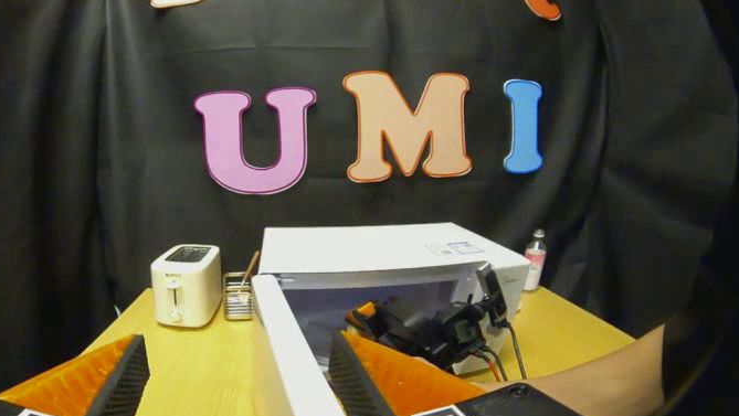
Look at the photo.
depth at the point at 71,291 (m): 0.622
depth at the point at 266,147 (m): 0.812
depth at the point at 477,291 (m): 0.480
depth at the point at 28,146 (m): 0.443
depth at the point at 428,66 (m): 0.866
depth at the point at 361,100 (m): 0.832
